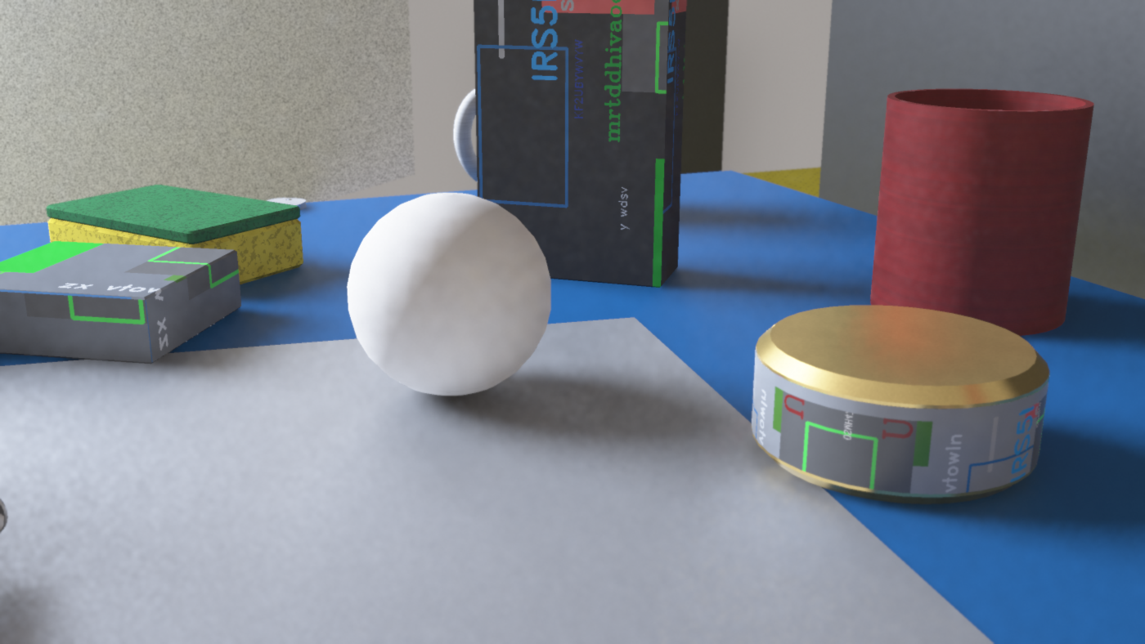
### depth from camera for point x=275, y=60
approx. 4.572 meters

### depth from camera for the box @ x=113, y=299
approx. 0.429 meters

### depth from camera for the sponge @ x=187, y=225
approx. 0.524 meters

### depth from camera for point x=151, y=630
approx. 0.264 meters

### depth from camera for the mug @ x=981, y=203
approx. 0.458 meters

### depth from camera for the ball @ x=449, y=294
approx. 0.366 meters

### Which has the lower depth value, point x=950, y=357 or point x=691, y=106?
point x=950, y=357

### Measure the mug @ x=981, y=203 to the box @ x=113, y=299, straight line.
approx. 0.331 meters

